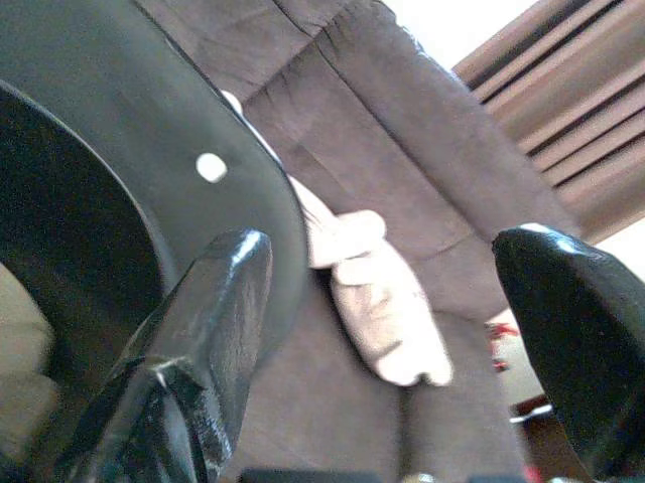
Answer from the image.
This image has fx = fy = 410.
Operator: From where the camera stands, is the spot at (x=124, y=93) or the spot at (x=418, y=387) closer?
Robot: Of the two, the spot at (x=124, y=93) and the spot at (x=418, y=387), the one nearest the camera is the spot at (x=124, y=93).
Operator: Work out how far the spot at (x=177, y=109) is from the camera's viewpoint.
Robot: The image puts the spot at (x=177, y=109) at a depth of 35.1 centimetres.
Operator: Compare the depth of the spot at (x=395, y=170) and the spot at (x=401, y=319); which is closer to the camera?
Robot: Checking the spot at (x=395, y=170) against the spot at (x=401, y=319), the one with less depth is the spot at (x=401, y=319).
